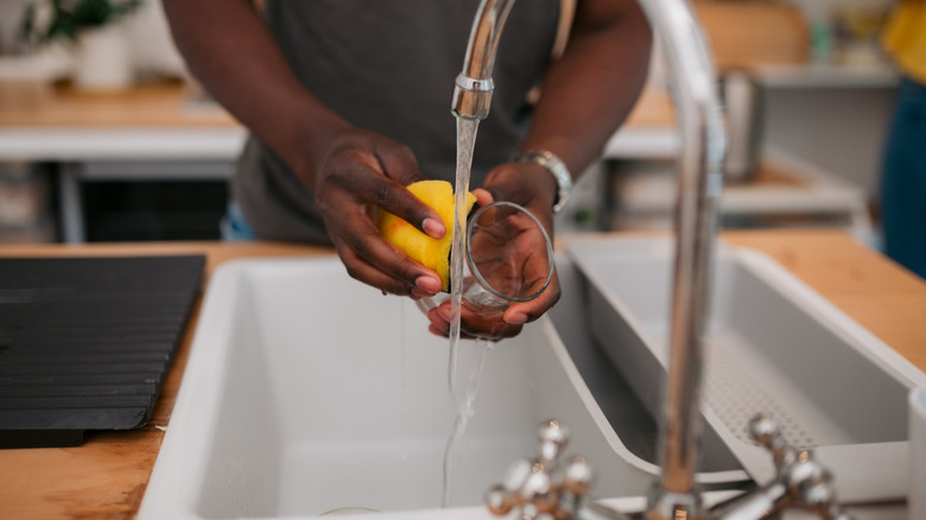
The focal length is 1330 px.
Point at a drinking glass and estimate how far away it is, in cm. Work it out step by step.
Pixel: (501, 260)
Edge pixels: (467, 308), (533, 215)
Size in pixels = √((533 - 467)² + (308 - 215)²) = 114 px
Real size ≈ 8.4 cm
Distance = focal length × real size / size in pixels = 1330 × 8.4 / 114 = 98.0 cm
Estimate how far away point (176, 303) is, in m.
1.137
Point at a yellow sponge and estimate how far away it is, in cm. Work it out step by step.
Pixel: (419, 239)
Edge pixels: (422, 262), (433, 181)
Size in pixels = √((433 - 422)² + (262 - 181)²) = 82 px
Real size ≈ 6.0 cm
Distance = focal length × real size / size in pixels = 1330 × 6.0 / 82 = 97.3 cm
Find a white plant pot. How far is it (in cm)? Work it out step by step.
Pixel: (102, 59)
Edge pixels: (101, 90), (105, 26)
Size in pixels = √((105 - 101)² + (90 - 26)²) = 64 px
Real size ≈ 11.4 cm
Distance = focal length × real size / size in pixels = 1330 × 11.4 / 64 = 236.9 cm
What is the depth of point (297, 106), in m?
1.139
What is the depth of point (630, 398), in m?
1.048
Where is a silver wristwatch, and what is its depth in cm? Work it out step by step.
Pixel: (552, 169)
Edge pixels: (533, 151), (568, 200)
Size in pixels = √((568 - 533)² + (200 - 151)²) = 60 px
Real size ≈ 5.1 cm
Distance = focal length × real size / size in pixels = 1330 × 5.1 / 60 = 113.0 cm
